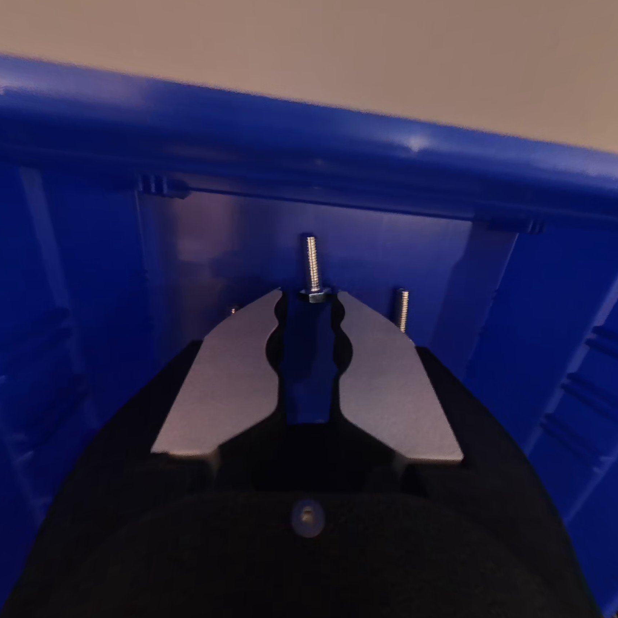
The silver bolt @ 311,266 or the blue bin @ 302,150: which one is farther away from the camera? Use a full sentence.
Given the silver bolt @ 311,266 and the blue bin @ 302,150, the farther one from the lens is the silver bolt.

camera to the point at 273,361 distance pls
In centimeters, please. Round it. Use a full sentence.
The point at 273,361 sits 10 centimeters from the camera.

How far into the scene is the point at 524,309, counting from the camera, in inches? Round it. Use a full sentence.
The camera is separated from the point at 524,309 by 6 inches.

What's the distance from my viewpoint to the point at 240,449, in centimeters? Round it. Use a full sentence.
Measured from the camera, the point at 240,449 is 7 centimeters away.

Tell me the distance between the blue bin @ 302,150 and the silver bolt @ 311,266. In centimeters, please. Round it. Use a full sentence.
Between the blue bin @ 302,150 and the silver bolt @ 311,266, the distance is 10 centimeters.

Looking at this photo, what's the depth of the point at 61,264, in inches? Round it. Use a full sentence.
The estimated depth of the point at 61,264 from the camera is 3 inches.

